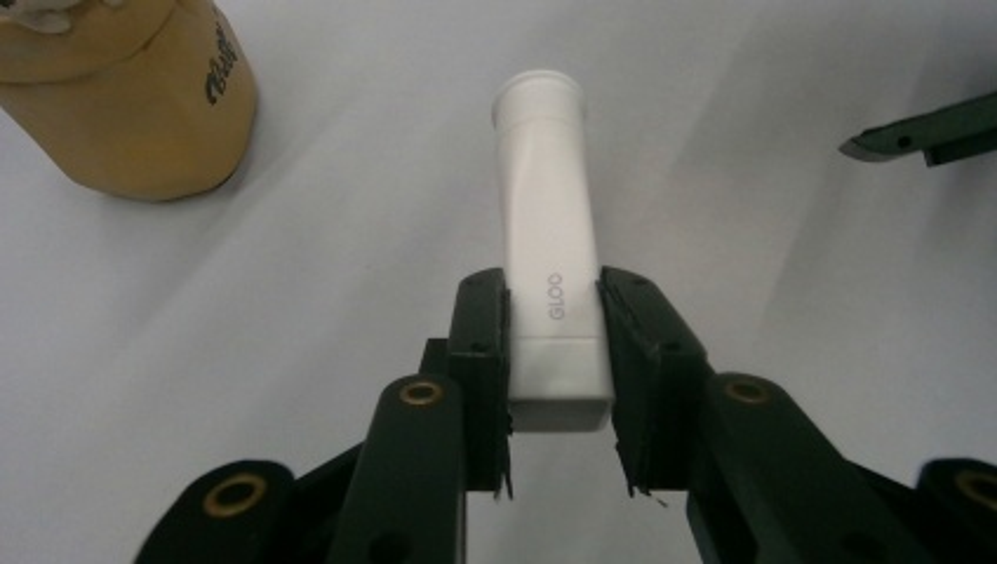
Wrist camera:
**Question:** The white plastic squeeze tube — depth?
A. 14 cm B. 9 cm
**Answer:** B

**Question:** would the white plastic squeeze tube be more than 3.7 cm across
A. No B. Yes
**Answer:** A

